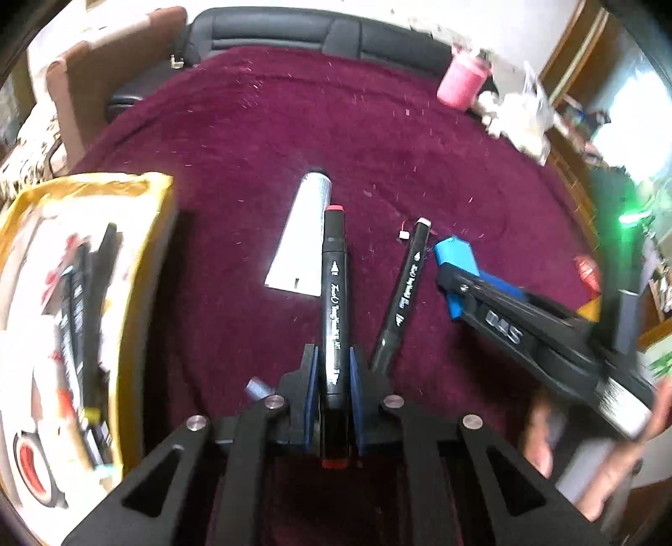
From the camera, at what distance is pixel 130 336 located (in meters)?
0.095

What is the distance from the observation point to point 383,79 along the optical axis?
413mm

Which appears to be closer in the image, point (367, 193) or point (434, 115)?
point (367, 193)

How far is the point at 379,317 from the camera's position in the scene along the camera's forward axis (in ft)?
0.567

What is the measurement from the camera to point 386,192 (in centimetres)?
23.3

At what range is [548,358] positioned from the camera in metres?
0.074

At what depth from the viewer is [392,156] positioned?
0.266m

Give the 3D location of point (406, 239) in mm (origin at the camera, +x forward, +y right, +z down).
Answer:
(211, 61, -38)

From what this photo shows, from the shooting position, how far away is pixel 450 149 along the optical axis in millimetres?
315

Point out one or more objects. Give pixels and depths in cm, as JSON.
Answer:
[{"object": "white tube", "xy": [300, 234], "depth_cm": 17.4}, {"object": "yellow-rimmed box", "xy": [155, 234], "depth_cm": 12.5}, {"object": "maroon cloth", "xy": [293, 125], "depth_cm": 25.8}, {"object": "black marker", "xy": [333, 273], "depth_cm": 13.0}]

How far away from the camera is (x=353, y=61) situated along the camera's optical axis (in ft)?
1.478

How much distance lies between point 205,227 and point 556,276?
1.338 ft

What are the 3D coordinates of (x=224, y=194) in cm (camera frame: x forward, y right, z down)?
(19.2, -9.1, -7.4)

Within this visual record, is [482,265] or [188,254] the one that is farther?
[482,265]

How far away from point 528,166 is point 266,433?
629mm

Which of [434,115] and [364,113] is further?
[434,115]

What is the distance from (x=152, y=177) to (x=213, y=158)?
87 mm

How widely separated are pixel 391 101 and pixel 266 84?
0.688ft
